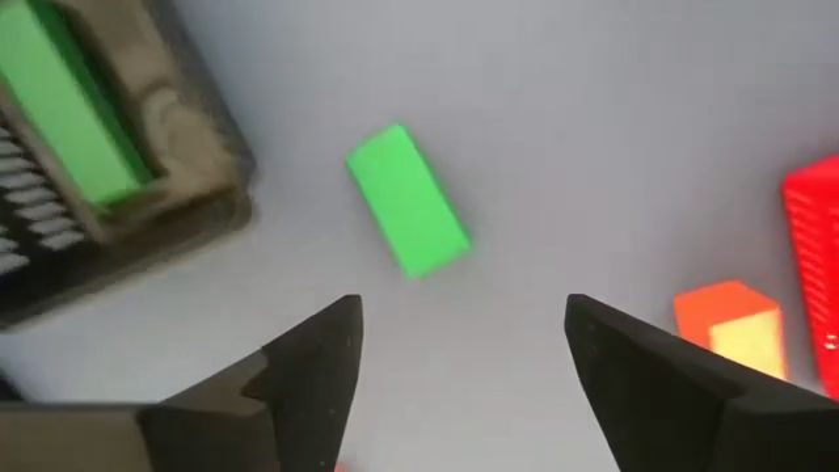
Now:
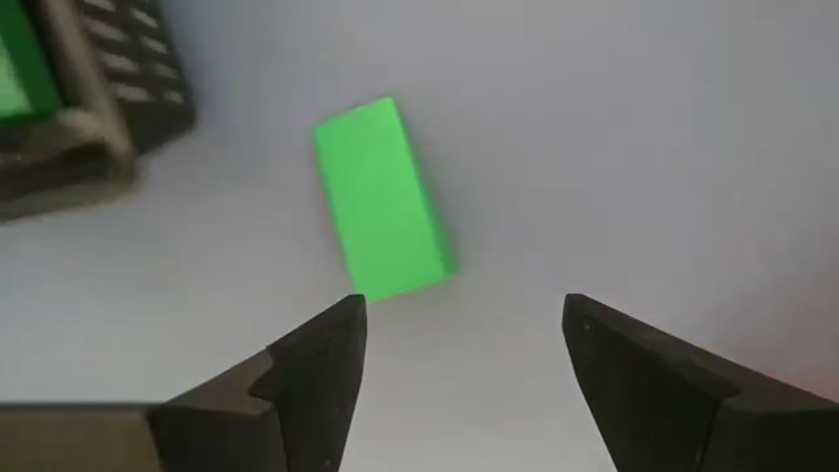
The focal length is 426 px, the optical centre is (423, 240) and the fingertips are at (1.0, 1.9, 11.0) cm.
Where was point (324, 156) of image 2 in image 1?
[360, 174]
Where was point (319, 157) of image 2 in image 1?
[355, 177]
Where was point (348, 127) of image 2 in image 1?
[372, 152]
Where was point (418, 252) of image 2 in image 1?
[443, 235]
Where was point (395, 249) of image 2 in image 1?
[425, 236]
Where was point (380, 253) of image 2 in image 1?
[415, 241]
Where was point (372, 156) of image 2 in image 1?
[397, 169]
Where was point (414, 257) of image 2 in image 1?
[442, 239]
